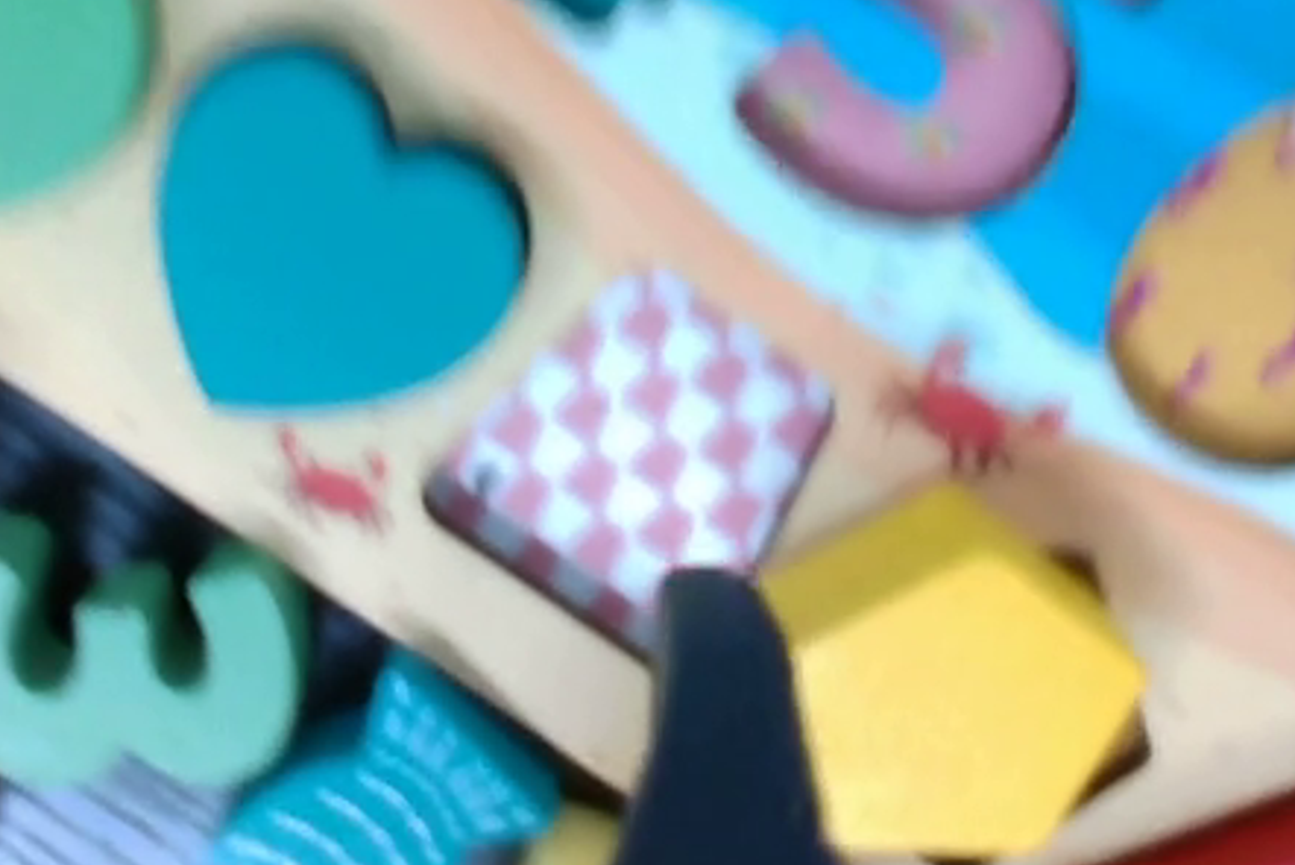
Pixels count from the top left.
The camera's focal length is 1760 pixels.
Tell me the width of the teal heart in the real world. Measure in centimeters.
3.5

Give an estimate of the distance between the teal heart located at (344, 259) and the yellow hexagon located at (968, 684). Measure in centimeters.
6.9

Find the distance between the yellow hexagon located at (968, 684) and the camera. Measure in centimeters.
16.3

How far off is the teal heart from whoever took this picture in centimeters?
16.5

